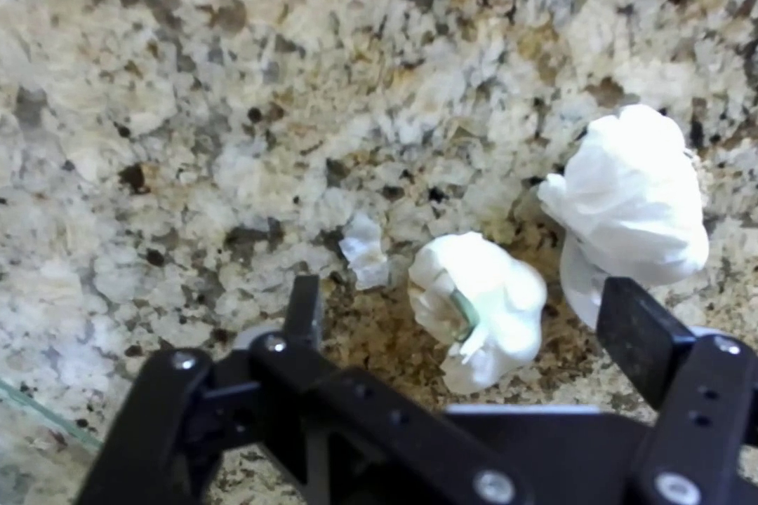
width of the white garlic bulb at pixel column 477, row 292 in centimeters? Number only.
4.2
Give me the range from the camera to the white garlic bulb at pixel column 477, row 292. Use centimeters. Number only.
15.3
